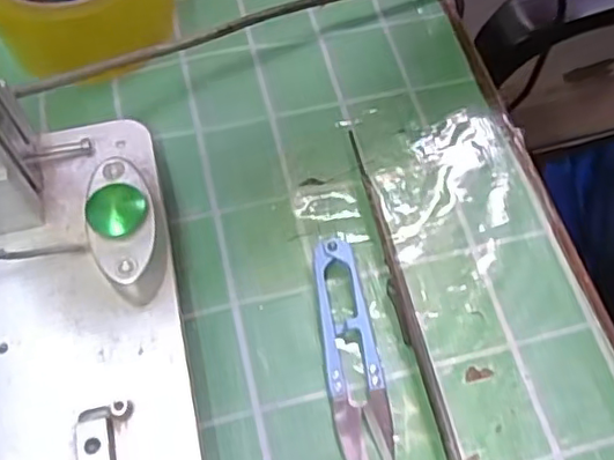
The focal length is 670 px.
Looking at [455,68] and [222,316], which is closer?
[222,316]

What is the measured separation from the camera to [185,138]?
346mm

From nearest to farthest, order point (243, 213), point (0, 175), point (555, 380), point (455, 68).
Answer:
1. point (0, 175)
2. point (555, 380)
3. point (243, 213)
4. point (455, 68)

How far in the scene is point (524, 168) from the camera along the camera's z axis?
0.338m

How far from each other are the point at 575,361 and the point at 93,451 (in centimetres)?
20.3

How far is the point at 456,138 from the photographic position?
346 mm

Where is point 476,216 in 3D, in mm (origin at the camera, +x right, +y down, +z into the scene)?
(84, -7, 328)

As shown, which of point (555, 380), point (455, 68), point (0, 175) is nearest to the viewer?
point (0, 175)

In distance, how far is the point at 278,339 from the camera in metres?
0.303

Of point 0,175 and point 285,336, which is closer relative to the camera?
point 0,175

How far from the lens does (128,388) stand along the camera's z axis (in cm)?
27.2

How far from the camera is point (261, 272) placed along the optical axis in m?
0.316

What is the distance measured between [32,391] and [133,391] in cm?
3.9

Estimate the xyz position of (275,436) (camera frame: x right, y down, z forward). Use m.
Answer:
(-0.013, 0.085, 0.285)

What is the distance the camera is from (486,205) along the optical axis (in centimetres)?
33.0

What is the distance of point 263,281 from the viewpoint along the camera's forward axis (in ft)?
1.030

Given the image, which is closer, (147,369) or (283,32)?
(147,369)

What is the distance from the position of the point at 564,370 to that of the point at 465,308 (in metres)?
0.050

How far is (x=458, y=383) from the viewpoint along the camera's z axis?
29.4cm

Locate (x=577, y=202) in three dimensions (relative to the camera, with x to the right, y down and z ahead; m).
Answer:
(0.173, -0.017, 0.424)

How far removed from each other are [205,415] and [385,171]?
144 mm

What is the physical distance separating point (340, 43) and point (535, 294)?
0.569 ft

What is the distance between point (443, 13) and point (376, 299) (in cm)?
18.1
